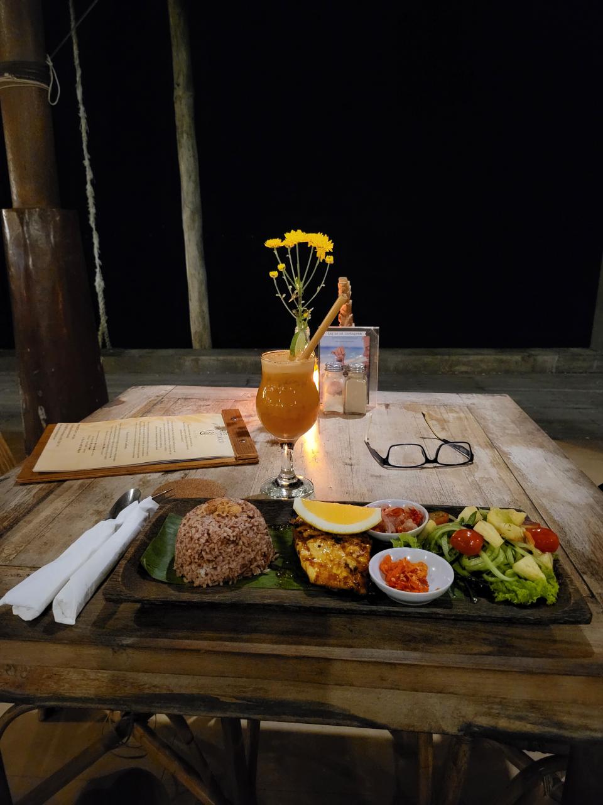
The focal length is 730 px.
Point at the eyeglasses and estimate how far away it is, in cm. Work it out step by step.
Position in the image: (419, 454)
Endpoints: (370, 453), (473, 453)
Size in pixels = 473 - 370 = 103 px
Physical size ≈ 13.4 cm
Depth = focal length · physical size / size in pixels = 730 · 13.4 / 103 = 95.0 cm
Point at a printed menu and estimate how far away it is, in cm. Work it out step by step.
Position in the image: (135, 443)
Endpoints: (42, 451), (227, 433)
Size in pixels = √((227 - 42)² + (451 - 433)²) = 186 px
Physical size ≈ 24.7 cm
Depth = focal length · physical size / size in pixels = 730 · 24.7 / 186 = 96.9 cm
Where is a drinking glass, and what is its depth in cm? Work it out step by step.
Position in the image: (286, 416)
Endpoints: (286, 349), (287, 497)
Size in pixels = √((287 - 286)² + (497 - 349)²) = 148 px
Physical size ≈ 17.4 cm
Depth = focal length · physical size / size in pixels = 730 · 17.4 / 148 = 85.8 cm
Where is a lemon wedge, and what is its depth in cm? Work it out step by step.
Position in the image: (336, 516)
Endpoints: (293, 509), (379, 522)
Size in pixels = √((379 - 293)² + (522 - 509)²) = 87 px
Physical size ≈ 8.1 cm
Depth = focal length · physical size / size in pixels = 730 · 8.1 / 87 = 68.0 cm
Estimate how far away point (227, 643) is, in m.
0.61
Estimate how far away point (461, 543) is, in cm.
65.4
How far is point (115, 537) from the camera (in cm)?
70.5
